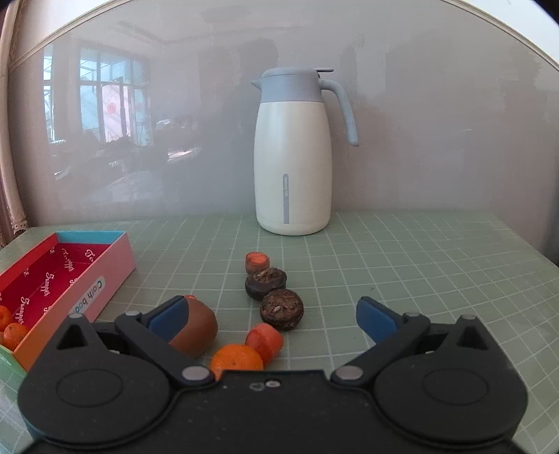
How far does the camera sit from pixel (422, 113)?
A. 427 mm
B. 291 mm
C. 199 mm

A

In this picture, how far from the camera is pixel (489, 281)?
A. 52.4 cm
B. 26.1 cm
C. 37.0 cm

B

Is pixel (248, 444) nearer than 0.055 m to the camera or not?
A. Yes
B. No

A

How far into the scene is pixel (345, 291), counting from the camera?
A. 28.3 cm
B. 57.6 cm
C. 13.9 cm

A

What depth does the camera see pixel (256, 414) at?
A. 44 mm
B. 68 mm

A

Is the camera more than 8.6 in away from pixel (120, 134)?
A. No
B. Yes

B

